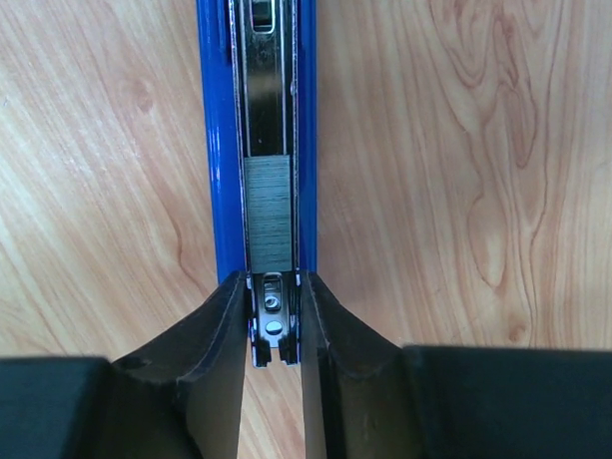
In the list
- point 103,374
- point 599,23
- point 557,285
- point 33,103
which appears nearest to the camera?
point 103,374

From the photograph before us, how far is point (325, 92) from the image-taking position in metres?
0.136

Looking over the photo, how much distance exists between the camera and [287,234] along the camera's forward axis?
0.426ft

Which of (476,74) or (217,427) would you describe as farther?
(476,74)

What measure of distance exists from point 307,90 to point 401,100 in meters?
0.039

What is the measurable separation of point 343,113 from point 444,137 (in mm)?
37

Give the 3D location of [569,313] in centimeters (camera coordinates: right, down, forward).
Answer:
(11.7, 3.8, 19.9)

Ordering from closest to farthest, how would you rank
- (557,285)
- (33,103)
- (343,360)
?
(343,360), (33,103), (557,285)

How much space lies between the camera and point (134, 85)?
0.125m

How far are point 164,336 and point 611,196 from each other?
6.86 inches

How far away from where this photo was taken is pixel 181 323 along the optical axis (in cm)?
9.5

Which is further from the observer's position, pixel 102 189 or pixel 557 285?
pixel 557 285

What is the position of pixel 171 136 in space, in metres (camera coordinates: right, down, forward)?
(-0.043, -0.030, 0.134)

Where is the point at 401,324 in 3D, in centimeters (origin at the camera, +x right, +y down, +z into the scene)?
(4.0, 4.0, 18.5)

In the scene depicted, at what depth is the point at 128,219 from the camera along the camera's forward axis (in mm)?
143

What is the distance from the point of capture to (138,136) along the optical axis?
13.2cm

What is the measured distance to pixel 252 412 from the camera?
0.636 feet

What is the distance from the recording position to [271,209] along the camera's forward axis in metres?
0.126

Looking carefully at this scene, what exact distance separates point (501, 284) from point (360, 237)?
0.068 meters

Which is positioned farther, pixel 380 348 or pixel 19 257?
pixel 19 257

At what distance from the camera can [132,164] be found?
13.5 cm

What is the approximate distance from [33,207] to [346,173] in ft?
0.349
